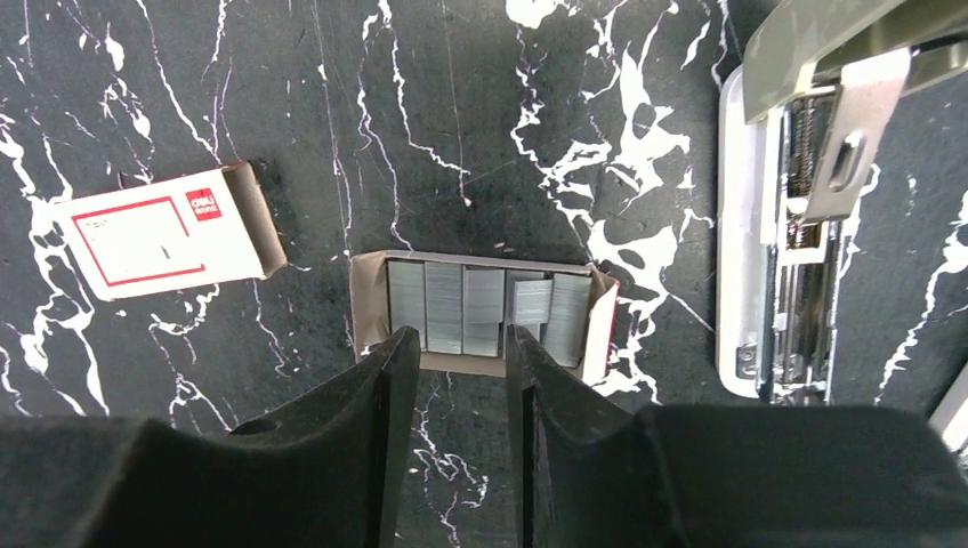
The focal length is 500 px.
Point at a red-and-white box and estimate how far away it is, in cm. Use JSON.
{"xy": [179, 233], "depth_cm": 16.2}
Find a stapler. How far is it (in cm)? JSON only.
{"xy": [841, 56], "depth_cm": 8.6}
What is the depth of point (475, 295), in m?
0.17
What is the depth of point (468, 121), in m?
0.15
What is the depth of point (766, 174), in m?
0.12
